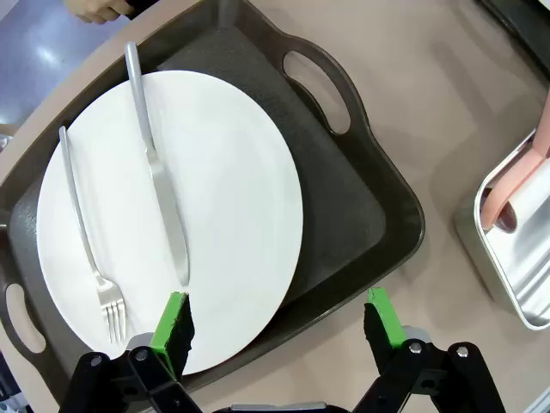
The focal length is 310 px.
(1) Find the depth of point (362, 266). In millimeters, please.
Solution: 219 millimeters
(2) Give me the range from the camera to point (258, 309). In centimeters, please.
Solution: 21.4 centimeters
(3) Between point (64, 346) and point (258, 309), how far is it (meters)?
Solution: 0.220 meters
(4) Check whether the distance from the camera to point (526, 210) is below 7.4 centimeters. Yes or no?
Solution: no
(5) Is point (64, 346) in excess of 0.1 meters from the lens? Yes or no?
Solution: yes
